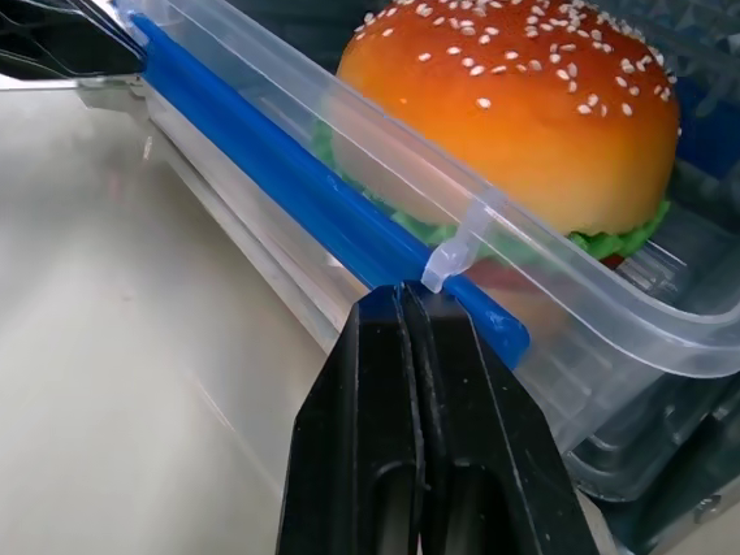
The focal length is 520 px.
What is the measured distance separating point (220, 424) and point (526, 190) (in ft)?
0.377

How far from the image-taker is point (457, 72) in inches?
4.92

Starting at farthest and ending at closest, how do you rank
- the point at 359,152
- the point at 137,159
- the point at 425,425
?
the point at 137,159 > the point at 359,152 > the point at 425,425

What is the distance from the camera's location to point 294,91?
12.3 centimetres

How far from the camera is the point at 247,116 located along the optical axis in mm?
128

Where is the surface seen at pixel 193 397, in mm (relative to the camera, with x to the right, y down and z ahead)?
(-57, 38, 167)

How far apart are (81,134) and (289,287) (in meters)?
0.175

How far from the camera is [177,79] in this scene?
14.3cm

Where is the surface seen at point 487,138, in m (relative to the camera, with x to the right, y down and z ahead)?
(0.028, -0.033, 0.120)

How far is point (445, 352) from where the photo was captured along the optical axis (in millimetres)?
71

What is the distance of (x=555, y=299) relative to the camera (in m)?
0.090

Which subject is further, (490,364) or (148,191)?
(148,191)

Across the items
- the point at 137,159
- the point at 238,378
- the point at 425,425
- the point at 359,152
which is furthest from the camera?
the point at 137,159

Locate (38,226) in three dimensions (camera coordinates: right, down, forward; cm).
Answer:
(-13.2, -2.0, 20.3)

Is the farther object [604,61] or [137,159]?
[137,159]

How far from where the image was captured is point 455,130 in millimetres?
123

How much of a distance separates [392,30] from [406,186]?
6.0 centimetres

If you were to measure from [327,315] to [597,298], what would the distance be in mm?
71

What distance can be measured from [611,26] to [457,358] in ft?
0.405

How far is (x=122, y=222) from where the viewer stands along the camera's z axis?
214mm

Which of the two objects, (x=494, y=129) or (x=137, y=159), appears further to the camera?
(x=137, y=159)

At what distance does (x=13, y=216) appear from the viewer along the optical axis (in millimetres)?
204

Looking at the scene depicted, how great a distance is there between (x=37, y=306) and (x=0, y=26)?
0.089 meters
